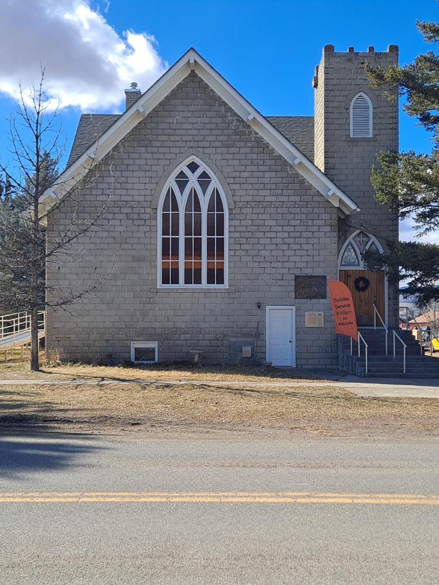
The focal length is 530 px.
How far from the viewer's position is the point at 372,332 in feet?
58.2

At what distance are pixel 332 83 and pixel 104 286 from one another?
426 inches

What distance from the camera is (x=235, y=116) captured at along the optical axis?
56.8 feet

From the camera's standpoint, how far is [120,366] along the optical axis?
1670 centimetres

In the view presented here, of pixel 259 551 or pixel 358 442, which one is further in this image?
pixel 358 442

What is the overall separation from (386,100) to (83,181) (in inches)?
434

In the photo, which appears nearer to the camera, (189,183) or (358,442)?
(358,442)

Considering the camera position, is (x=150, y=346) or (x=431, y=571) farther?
(x=150, y=346)

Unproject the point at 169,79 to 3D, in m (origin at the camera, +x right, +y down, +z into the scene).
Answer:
(-1.59, -6.79, 16.92)

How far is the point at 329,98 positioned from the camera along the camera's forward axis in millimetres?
19016

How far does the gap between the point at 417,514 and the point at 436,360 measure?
12197 mm

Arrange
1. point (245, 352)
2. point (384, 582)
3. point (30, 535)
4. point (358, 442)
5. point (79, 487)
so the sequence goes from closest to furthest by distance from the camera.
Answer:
point (384, 582) < point (30, 535) < point (79, 487) < point (358, 442) < point (245, 352)

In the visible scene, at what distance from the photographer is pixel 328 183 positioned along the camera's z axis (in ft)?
55.6

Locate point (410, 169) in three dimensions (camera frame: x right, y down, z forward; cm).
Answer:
(554, -357, 1538)

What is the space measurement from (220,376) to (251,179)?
6.62 metres

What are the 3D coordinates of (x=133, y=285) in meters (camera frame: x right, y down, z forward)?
(-2.79, -0.23, 17.19)

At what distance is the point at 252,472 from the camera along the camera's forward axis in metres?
6.24

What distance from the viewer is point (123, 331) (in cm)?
1719

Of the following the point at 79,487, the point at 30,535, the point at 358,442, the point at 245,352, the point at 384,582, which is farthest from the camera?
the point at 245,352

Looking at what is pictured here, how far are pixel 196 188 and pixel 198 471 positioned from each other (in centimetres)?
1249

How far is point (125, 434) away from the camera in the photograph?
8305mm

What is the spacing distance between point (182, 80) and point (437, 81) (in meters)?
7.80

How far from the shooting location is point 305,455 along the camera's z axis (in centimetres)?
711
